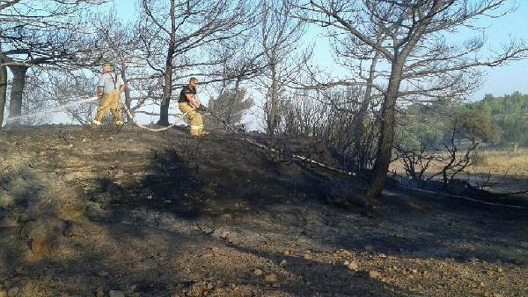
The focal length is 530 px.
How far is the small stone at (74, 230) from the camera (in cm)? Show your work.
Endpoints: (64, 229), (83, 229)
Physical size ≈ 20.2 cm
Size in pixels = 83 - 64 = 19 px
Distance from the camera = focal length * physical size / size in pixels = 530 * 20.2 / 19 = 563.5 cm
